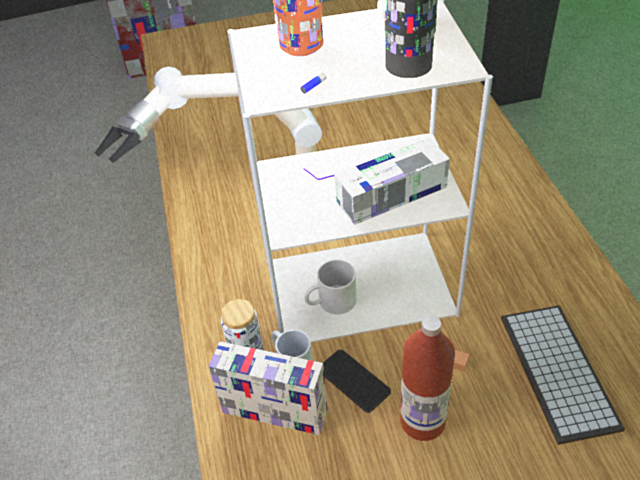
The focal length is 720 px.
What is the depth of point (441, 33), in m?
1.214
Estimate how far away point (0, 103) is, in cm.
341.2
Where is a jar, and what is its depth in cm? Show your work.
Pixel: (241, 324)
Endpoints: (223, 330), (258, 323)
Apparent span = √((258 - 223)² + (330 - 323)²) = 36 px
Actual span ≈ 6.8 cm
Depth = focal length × actual span / apparent span = 720 × 6.8 / 36 = 136.0 cm
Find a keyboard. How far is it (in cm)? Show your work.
Pixel: (561, 375)
Endpoints: (534, 310), (591, 437)
Apparent span = √((591 - 534)² + (437 - 310)²) = 139 px
Actual span ≈ 29.3 cm
Depth = focal length × actual span / apparent span = 720 × 29.3 / 139 = 151.8 cm
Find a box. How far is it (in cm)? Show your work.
Pixel: (270, 387)
Endpoints: (211, 374), (326, 400)
Apparent span = √((326 - 211)² + (400 - 374)²) = 118 px
Actual span ≈ 22.0 cm
Depth = focal length × actual span / apparent span = 720 × 22.0 / 118 = 134.2 cm
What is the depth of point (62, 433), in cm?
217.9
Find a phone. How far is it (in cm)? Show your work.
Pixel: (355, 381)
Endpoints: (328, 358), (381, 402)
Apparent span = √((381 - 328)² + (402 - 358)²) = 69 px
Actual span ≈ 14.6 cm
Depth = focal length × actual span / apparent span = 720 × 14.6 / 69 = 152.3 cm
